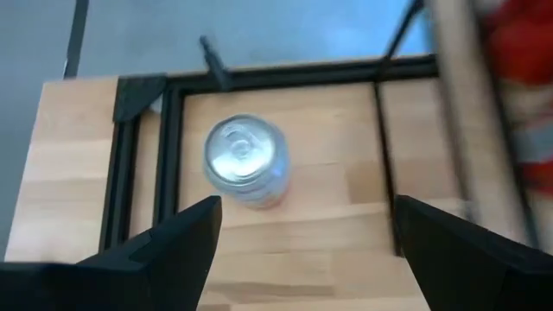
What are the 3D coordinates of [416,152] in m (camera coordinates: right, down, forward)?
(0.157, -0.007, 0.319)

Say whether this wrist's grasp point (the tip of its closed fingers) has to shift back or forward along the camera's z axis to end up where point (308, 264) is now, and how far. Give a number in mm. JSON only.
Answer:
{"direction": "forward", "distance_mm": 183}

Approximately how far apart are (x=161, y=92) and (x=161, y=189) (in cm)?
11.8

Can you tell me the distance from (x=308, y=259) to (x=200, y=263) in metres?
0.227

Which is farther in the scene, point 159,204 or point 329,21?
point 329,21

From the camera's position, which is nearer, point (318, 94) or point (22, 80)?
point (318, 94)

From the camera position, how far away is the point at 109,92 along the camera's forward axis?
1.169 feet

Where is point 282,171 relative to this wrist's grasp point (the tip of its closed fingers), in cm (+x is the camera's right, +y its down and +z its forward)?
(-0.7, -0.9, 10.8)

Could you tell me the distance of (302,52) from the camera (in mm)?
1285

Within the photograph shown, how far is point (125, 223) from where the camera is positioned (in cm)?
30.7

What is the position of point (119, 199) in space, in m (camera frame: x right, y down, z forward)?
(-0.177, 0.045, 0.309)

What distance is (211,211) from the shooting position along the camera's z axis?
0.093 m

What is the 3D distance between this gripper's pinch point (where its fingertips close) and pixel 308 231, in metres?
0.203

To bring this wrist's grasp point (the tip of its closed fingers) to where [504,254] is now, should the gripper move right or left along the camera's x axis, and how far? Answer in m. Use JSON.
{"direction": "right", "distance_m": 0.040}

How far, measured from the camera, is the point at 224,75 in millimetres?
332

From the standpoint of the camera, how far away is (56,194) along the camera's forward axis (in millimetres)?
326

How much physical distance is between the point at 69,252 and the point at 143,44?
131.8cm

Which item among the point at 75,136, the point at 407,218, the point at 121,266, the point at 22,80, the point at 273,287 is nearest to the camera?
the point at 121,266

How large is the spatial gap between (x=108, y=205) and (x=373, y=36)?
129.2 centimetres

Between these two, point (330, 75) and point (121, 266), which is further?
point (330, 75)

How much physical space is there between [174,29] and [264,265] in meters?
1.405

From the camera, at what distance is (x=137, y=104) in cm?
33.3

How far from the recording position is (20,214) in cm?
32.4

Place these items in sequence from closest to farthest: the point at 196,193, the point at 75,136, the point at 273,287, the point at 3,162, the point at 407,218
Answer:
the point at 407,218, the point at 273,287, the point at 196,193, the point at 75,136, the point at 3,162

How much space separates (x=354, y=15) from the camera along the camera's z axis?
4.286ft

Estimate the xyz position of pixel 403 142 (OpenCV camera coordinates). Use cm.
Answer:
(14.5, -1.8, 32.3)

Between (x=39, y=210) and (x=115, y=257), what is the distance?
36.0cm
